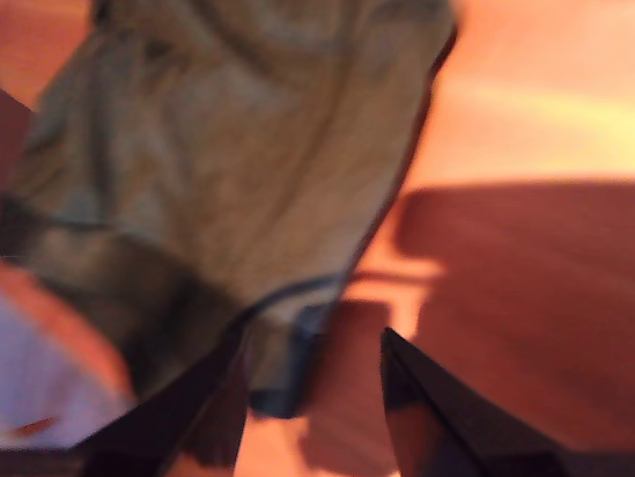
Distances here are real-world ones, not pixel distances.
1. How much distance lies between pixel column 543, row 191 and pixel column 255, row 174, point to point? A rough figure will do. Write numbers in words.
eleven centimetres
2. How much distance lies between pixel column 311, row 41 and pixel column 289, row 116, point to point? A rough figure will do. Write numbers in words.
three centimetres
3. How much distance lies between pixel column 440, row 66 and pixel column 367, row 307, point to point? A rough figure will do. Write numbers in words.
nine centimetres
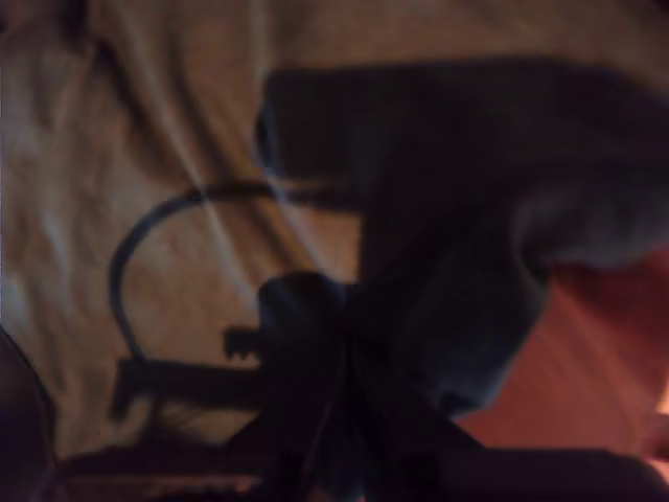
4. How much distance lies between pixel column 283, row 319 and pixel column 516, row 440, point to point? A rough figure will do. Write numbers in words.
seven centimetres
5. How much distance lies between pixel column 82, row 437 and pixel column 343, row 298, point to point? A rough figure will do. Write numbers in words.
ten centimetres
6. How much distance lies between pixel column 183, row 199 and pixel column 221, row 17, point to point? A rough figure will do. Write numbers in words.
five centimetres
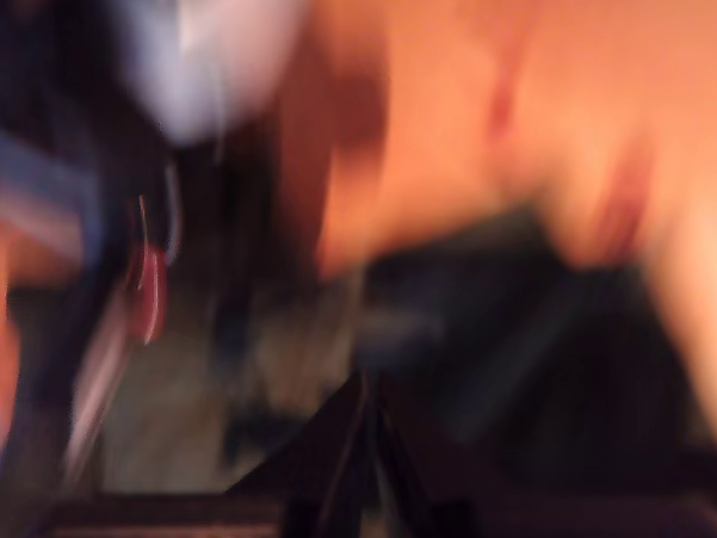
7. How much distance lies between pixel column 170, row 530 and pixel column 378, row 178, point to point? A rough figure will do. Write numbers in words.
nineteen centimetres
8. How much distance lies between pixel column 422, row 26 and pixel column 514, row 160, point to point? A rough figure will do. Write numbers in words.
eight centimetres
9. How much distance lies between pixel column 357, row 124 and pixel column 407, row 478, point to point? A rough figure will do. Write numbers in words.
eighteen centimetres
